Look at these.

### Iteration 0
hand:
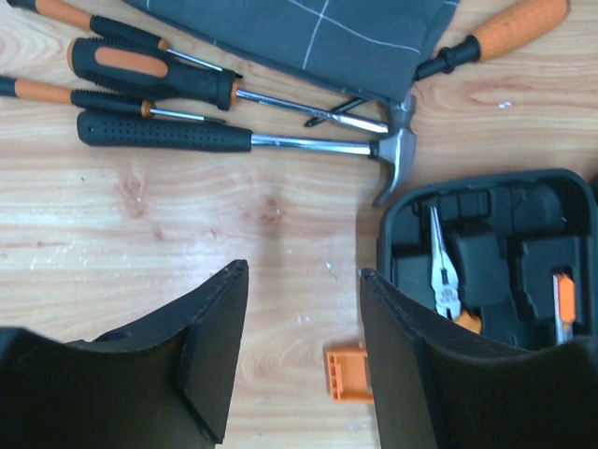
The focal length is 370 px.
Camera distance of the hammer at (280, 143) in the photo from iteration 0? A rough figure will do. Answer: 9 in

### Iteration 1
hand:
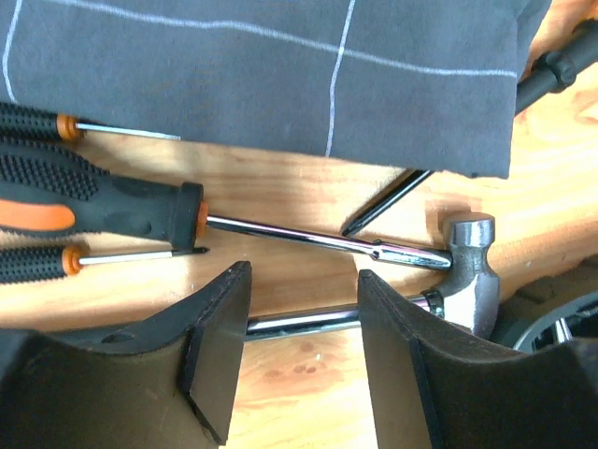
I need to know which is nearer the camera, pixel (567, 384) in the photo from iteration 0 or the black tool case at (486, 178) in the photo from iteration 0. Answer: pixel (567, 384) in the photo from iteration 0
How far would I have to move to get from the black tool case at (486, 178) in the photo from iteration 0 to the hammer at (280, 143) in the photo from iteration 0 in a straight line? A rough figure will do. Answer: 5 in
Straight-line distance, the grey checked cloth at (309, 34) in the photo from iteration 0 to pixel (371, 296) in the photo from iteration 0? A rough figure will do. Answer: 7 in
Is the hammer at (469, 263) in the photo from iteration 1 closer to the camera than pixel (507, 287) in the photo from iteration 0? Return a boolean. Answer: true
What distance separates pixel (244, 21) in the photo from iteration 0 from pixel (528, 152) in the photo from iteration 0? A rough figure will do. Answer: 8 in
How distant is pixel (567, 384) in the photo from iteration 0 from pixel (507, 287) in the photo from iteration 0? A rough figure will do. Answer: 9 in
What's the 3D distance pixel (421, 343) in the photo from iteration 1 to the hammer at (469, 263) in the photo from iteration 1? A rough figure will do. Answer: 3 in
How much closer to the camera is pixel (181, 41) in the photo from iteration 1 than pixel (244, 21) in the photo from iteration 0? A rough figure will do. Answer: 4 in
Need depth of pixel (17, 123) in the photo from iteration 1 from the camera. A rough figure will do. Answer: 5 in
